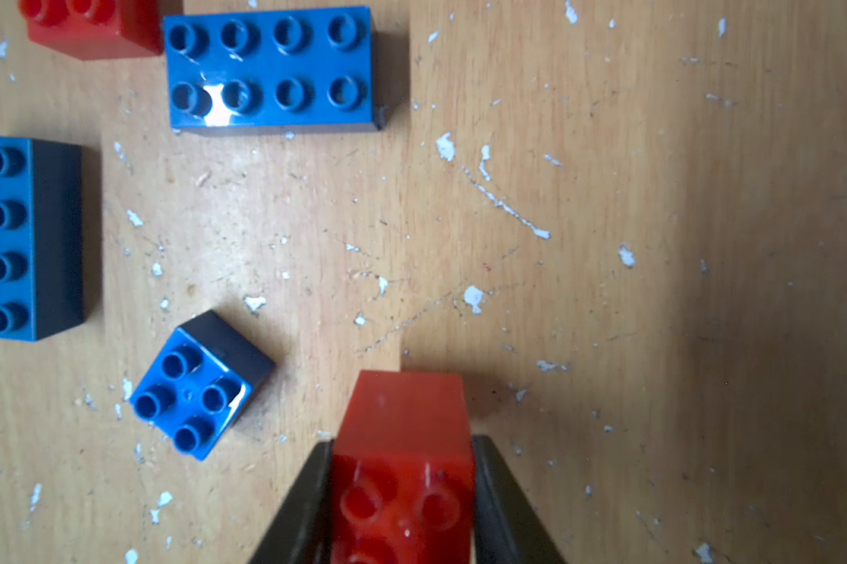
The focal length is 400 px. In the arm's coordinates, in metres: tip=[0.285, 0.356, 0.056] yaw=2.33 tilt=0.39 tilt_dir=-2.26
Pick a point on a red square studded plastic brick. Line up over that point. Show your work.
Red square studded plastic brick: at (400, 503)
Going straight down, the gripper lands at: (393, 460)
Error right in the image ≈ 0.002 m
Error up in the image ≈ -0.002 m
Image right, in the arm's axes = (cos(yaw), sin(yaw)) = (cos(2.33), sin(2.33)) = (-0.688, 0.725)
Image up, in the arm's axes = (-sin(yaw), cos(yaw)) = (-0.725, -0.688)
Move = error right · image right + error up · image up = 0.002 · (-0.688, 0.725) + (-0.002) · (-0.725, -0.688) = (0.000, 0.003) m
Goal = tip + move = (0.285, 0.356) + (0.000, 0.003) = (0.285, 0.359) m
Distance to move = √(0.000² + 0.003²) = 0.003 m
Already lined up (within 0.02 m)? 0.003 < 0.02, so yes
